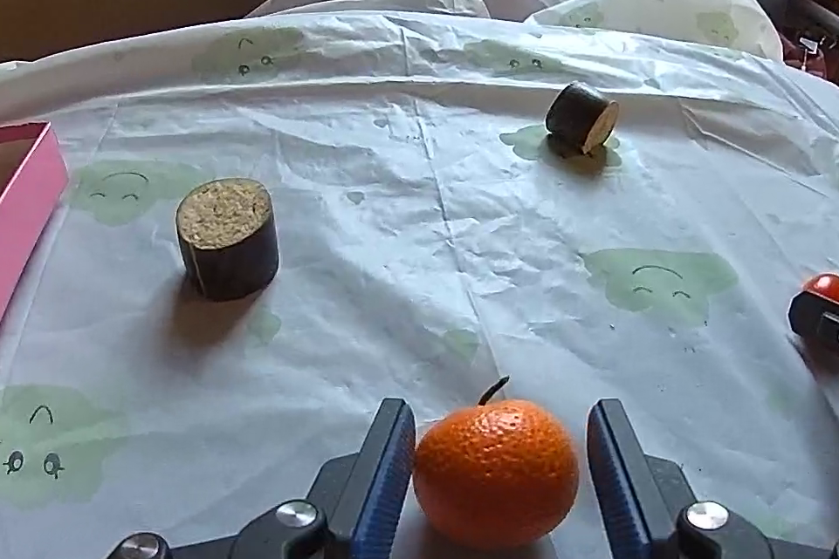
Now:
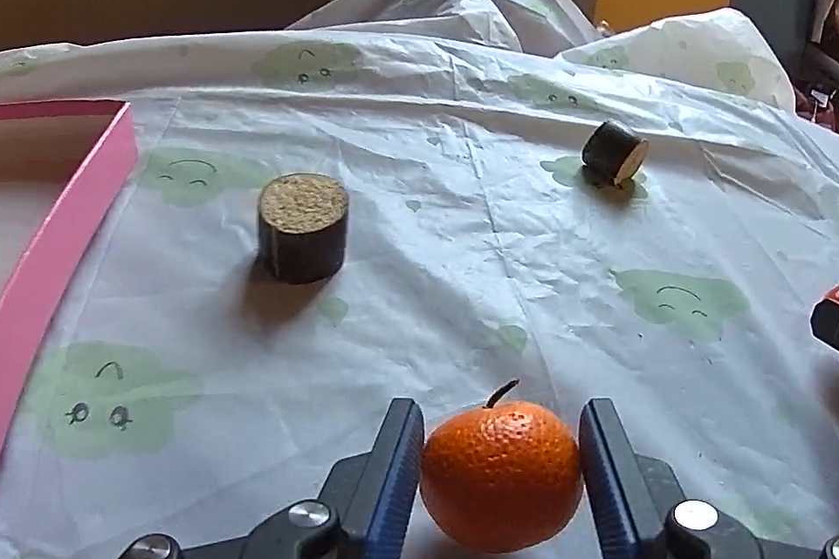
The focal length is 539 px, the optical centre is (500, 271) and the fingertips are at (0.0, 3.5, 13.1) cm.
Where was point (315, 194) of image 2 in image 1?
[235, 202]
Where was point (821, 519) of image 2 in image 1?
[819, 522]
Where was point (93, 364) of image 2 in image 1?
[27, 407]
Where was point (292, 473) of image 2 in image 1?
[225, 513]
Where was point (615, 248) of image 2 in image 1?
[583, 225]
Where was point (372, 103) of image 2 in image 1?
[315, 88]
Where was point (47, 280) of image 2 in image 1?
out of view
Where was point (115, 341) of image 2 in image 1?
[47, 381]
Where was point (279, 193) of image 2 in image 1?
[198, 204]
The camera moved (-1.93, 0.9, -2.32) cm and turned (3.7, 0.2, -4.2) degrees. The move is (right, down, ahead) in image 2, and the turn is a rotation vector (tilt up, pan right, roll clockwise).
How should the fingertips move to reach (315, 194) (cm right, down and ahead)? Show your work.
In image 1: (235, 202)
Lens distortion: too large to triangulate
Depth ≈ 18.9 cm
Right of the camera ≈ -6.8 cm
Down from the camera ≈ -2.8 cm
Offset = (right, down, depth) − fingertips = (-6.8, -2.8, 18.9) − (0.0, 3.5, 13.1) = (-6.8, -6.3, 5.8) cm
Between the fingers? no
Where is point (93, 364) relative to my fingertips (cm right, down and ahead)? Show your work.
In image 1: (27, 407)
Lens distortion: too large to triangulate
Depth ≈ 13.5 cm
Right of the camera ≈ -13.1 cm
Down from the camera ≈ 3.0 cm
Offset = (right, down, depth) − fingertips = (-13.1, 3.0, 13.5) − (0.0, 3.5, 13.1) = (-13.1, -0.5, 0.4) cm
Between the fingers? no
